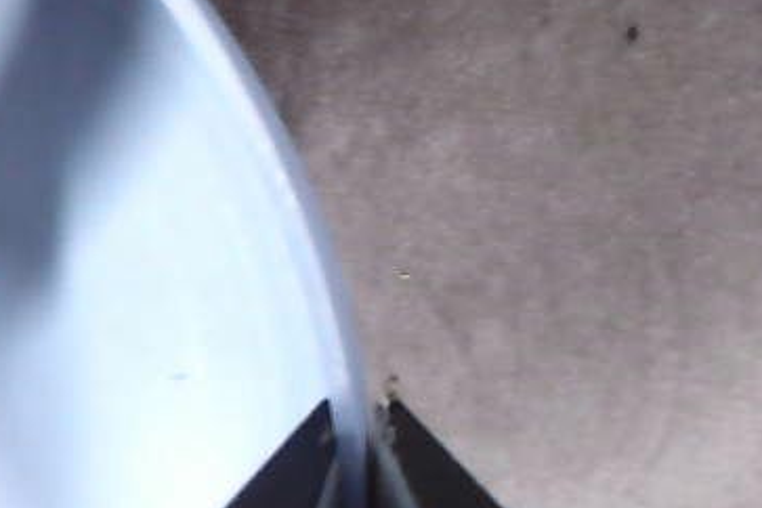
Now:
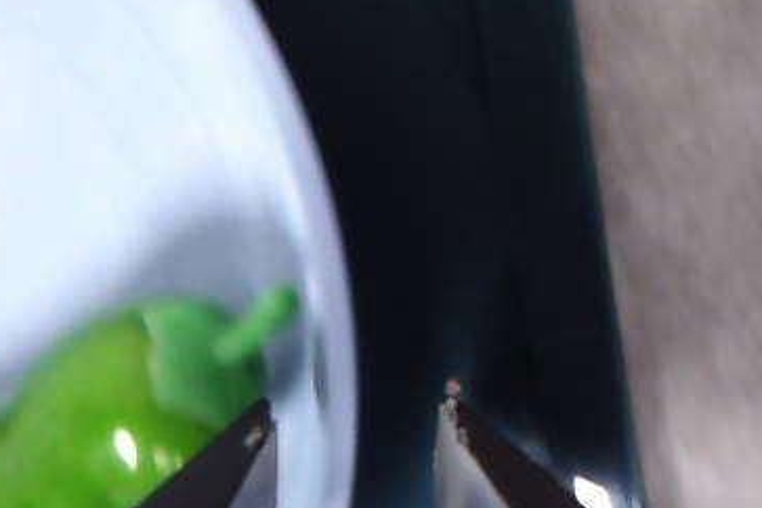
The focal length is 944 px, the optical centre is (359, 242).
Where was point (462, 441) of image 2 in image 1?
on the gripper
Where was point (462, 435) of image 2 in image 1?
on the gripper
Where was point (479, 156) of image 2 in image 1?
out of view
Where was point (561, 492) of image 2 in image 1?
on the gripper
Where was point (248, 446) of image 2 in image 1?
on the gripper
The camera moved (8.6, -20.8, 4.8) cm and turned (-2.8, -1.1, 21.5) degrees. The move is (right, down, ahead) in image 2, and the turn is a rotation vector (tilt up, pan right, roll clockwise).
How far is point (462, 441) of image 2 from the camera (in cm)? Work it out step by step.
Same point in image 1: it moves with the camera, so can't triangulate
Depth by eye ≈ 11.4 cm
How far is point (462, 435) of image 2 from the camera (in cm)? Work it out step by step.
Same point in image 1: it moves with the camera, so can't triangulate
Depth by eye ≈ 11.7 cm
